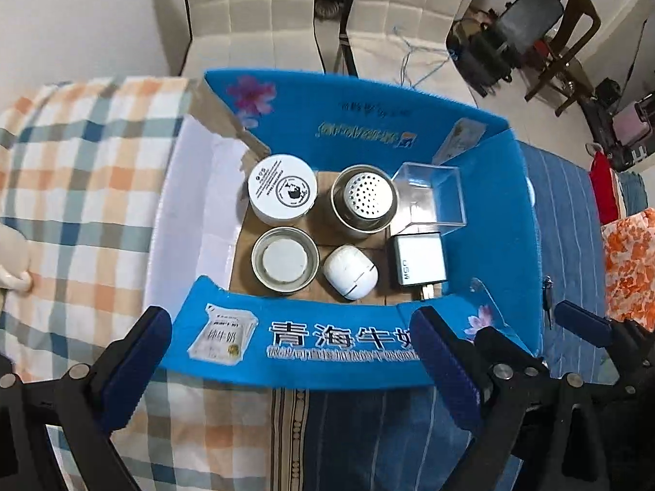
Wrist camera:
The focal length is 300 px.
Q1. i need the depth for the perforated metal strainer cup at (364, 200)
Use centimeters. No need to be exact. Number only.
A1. 26

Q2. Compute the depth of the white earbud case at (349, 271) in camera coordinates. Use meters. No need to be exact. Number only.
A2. 0.28

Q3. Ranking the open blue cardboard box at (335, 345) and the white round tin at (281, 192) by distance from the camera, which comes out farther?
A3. white round tin

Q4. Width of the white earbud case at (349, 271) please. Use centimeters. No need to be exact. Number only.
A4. 5

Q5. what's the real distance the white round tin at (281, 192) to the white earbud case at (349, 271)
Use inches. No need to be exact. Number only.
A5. 4

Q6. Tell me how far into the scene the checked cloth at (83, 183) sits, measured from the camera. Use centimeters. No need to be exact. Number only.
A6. 31

